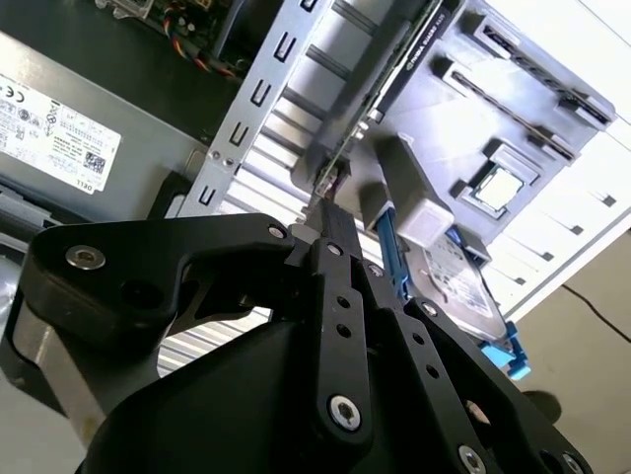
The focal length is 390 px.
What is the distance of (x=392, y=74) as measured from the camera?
254mm

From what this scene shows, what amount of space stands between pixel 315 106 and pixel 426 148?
0.107 meters

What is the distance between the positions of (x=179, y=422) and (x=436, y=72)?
0.331 m

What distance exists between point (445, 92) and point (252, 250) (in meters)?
0.288

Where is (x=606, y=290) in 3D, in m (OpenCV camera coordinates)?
(1.134, 0.211, 1.496)

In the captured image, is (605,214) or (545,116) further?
(605,214)

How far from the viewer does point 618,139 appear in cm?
35.4

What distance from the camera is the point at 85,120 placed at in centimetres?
19.6

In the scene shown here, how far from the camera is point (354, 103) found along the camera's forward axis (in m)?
0.339

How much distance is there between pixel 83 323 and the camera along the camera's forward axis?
6.5cm

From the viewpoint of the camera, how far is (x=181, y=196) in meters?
0.203

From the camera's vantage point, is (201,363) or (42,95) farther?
(42,95)

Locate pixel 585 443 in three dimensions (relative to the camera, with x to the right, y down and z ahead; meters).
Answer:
(1.448, 1.109, 2.066)

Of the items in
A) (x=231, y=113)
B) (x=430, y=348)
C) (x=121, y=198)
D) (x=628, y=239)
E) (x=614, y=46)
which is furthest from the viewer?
(x=628, y=239)

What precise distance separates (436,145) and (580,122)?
0.125 metres

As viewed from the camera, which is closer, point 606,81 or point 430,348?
point 430,348

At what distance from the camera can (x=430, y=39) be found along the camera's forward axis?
243 mm

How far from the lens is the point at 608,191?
38.2cm

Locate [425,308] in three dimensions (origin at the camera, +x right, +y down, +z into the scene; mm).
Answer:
(33, 21, 116)

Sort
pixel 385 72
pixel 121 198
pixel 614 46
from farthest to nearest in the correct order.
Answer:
pixel 614 46 > pixel 385 72 > pixel 121 198

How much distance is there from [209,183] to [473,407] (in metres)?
0.153

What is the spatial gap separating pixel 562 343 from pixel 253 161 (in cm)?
179.6

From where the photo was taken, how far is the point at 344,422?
60 millimetres
